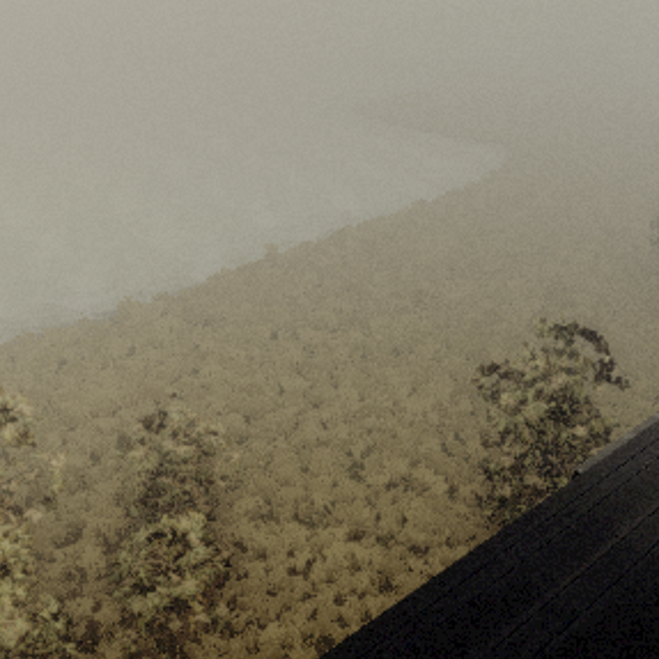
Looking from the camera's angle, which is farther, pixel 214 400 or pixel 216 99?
pixel 216 99

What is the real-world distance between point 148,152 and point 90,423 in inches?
1288

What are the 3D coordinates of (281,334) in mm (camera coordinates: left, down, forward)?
(1532, 134, 23871)

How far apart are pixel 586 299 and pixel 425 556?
14.8 m

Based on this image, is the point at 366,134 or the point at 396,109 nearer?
the point at 366,134

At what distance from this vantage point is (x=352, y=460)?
18.3 meters

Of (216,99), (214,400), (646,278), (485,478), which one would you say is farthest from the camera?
(216,99)

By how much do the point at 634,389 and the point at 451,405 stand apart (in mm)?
5715

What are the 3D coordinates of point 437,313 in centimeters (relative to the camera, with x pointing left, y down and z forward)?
(-376, -57, 2532)

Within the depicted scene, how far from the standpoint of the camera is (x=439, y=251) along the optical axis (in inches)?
1216

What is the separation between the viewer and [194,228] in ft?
114

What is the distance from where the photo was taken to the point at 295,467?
1737cm

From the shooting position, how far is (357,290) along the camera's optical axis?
26857mm

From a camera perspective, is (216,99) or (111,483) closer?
(111,483)

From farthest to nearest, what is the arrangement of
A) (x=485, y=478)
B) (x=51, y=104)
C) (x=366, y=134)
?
(x=51, y=104), (x=366, y=134), (x=485, y=478)

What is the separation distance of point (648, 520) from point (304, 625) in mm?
7340

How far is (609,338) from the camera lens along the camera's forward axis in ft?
80.8

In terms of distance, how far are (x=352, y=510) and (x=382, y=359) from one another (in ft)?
23.1

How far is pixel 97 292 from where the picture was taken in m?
27.4
